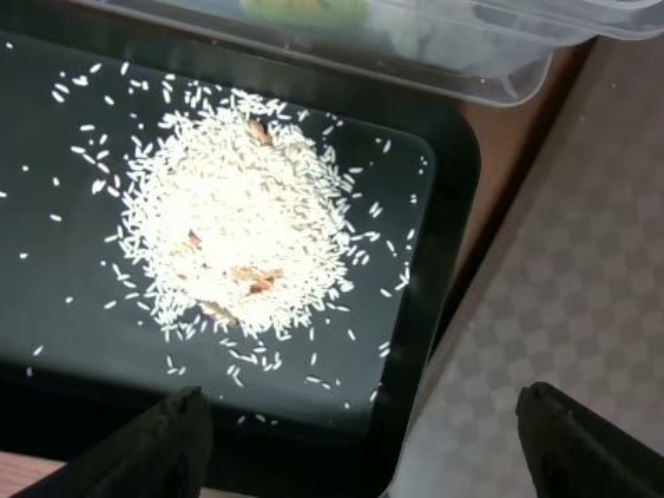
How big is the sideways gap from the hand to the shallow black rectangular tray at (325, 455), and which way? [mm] left 19
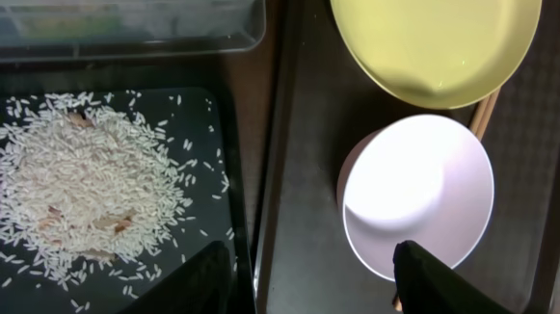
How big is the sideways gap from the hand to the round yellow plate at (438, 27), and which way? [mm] right 105
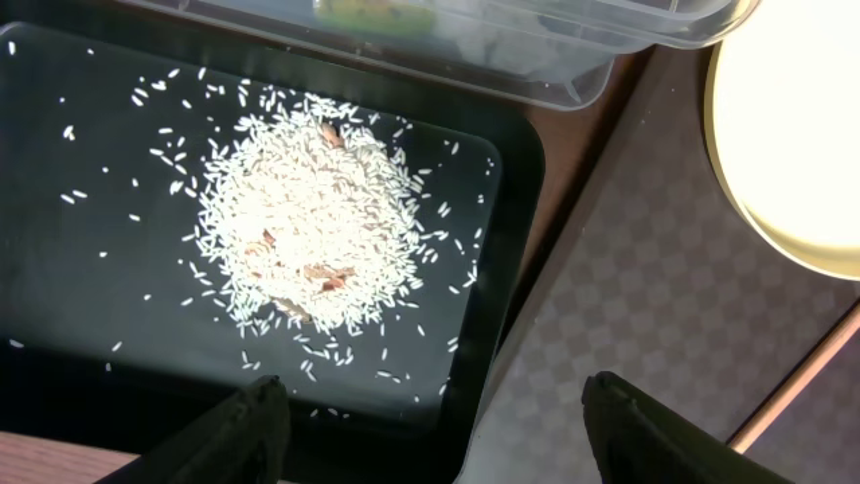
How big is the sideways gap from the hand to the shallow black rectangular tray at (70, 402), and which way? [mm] left 180
